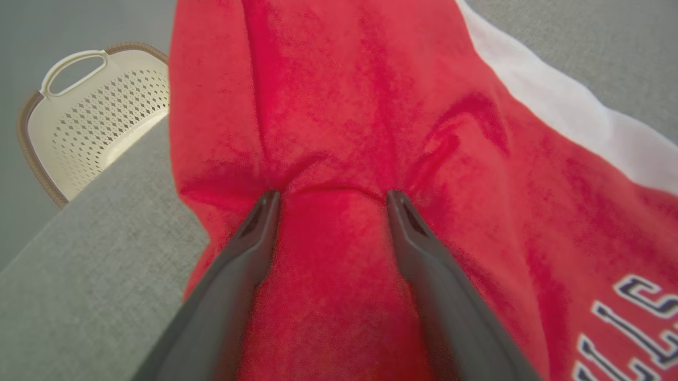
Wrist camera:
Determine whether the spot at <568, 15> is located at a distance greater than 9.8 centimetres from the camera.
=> yes
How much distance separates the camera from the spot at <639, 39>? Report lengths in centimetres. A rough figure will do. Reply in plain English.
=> From the viewpoint of this photo, the spot at <639, 39> is 16 centimetres away.
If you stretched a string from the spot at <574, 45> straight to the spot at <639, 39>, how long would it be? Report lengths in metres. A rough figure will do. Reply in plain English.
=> Measured in 3D, the distance from the spot at <574, 45> to the spot at <639, 39> is 0.05 metres.
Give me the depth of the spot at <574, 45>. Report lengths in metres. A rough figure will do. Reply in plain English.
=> The depth of the spot at <574, 45> is 0.16 metres.
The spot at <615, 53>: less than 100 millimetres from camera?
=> no
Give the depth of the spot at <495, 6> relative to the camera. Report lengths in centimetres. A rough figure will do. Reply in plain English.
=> The spot at <495, 6> appears at a camera distance of 19 centimetres.
